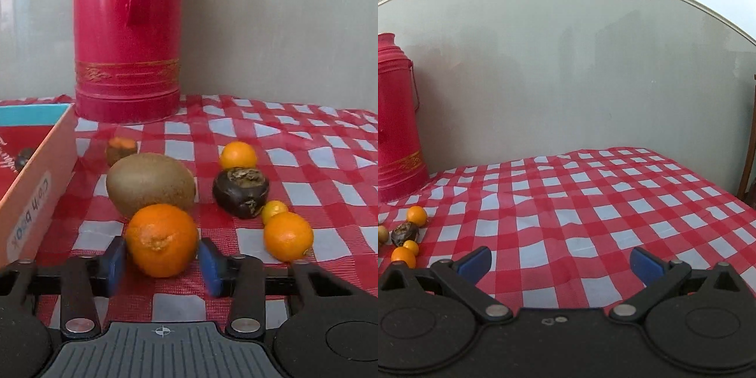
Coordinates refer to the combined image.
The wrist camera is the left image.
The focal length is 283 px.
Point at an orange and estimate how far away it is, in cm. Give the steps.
Pixel: (161, 240)
Edge pixels: (153, 204), (172, 277)
Size in the image = sqrt((172 - 153)**2 + (277 - 204)**2) = 75 px
True size ~ 4.1 cm
Depth = focal length * true size / size in the image = 283 * 4.1 / 75 = 15.5 cm
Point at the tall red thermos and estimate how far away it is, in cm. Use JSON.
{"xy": [127, 17], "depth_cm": 27.1}
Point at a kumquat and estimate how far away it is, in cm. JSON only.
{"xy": [274, 208], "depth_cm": 18.6}
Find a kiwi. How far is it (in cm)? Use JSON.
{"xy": [150, 183], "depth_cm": 16.6}
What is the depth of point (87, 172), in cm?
25.4
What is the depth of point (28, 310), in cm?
6.6
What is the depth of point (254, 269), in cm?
9.1
